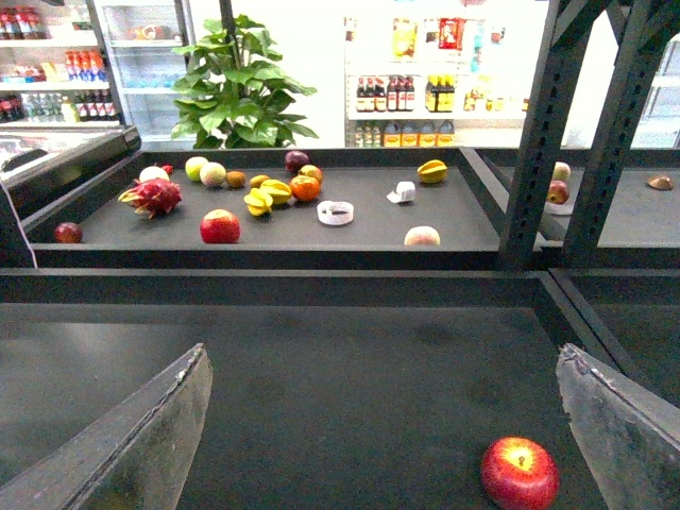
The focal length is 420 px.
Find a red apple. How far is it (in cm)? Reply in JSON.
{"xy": [220, 227], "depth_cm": 100.1}
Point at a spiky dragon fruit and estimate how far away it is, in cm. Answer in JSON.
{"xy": [154, 197], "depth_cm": 117.3}
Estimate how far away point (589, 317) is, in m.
0.68
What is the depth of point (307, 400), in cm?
62.8
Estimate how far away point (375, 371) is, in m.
0.68
